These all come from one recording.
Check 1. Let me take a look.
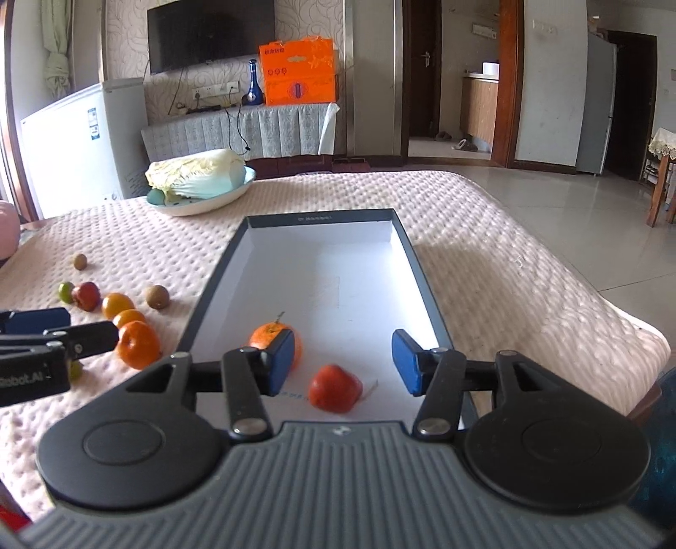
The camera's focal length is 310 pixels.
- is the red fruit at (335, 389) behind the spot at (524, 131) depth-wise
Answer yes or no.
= No
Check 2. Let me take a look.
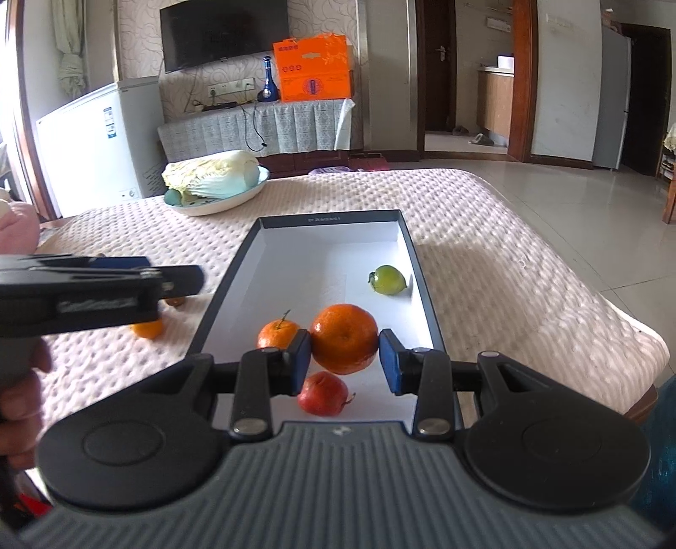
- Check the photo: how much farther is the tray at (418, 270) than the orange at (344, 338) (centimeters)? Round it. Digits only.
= 13
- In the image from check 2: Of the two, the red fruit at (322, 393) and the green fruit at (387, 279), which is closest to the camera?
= red fruit
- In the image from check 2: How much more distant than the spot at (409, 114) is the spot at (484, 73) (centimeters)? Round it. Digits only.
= 68
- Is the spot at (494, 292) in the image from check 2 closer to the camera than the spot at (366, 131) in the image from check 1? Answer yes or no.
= Yes
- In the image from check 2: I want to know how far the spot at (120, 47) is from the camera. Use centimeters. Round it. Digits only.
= 150
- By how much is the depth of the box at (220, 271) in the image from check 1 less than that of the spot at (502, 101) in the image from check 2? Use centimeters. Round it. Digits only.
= 220
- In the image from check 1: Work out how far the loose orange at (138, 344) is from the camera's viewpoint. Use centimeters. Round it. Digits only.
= 20
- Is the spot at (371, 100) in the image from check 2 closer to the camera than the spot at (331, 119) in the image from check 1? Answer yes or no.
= No
